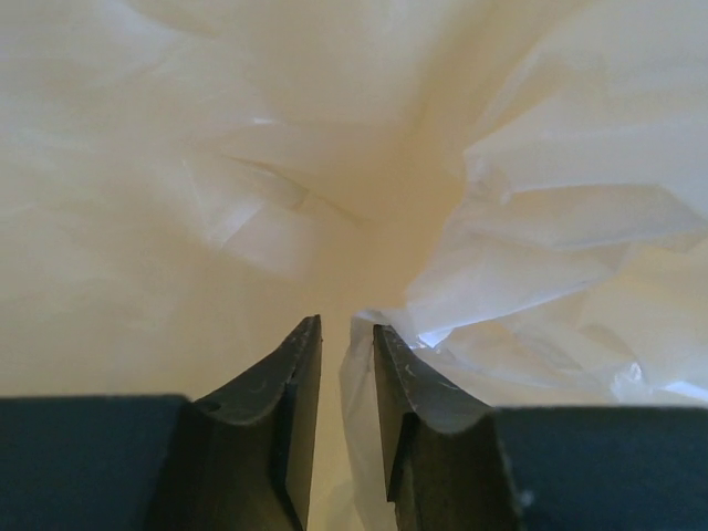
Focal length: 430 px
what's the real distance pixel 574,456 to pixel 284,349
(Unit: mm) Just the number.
84
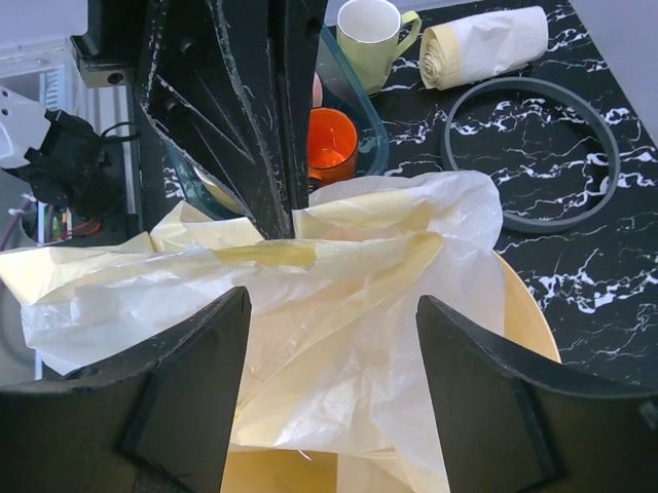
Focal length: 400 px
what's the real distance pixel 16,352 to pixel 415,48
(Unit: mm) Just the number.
700
